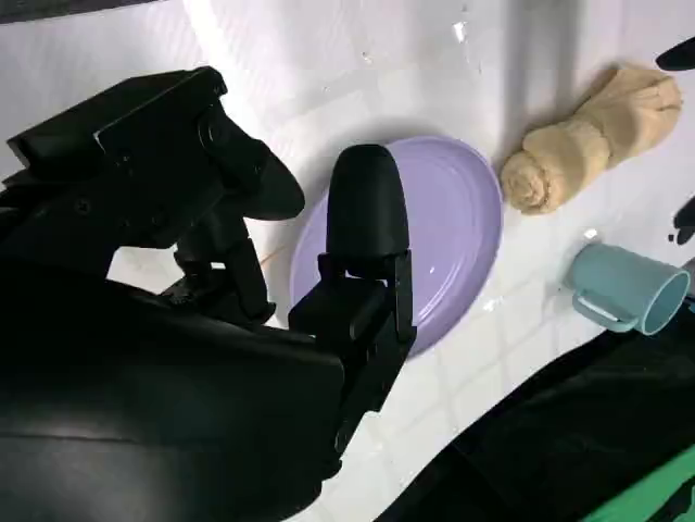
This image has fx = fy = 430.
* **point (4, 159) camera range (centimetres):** 20
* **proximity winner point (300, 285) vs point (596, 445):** point (300, 285)
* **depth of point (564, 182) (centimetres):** 34
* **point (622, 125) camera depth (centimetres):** 35
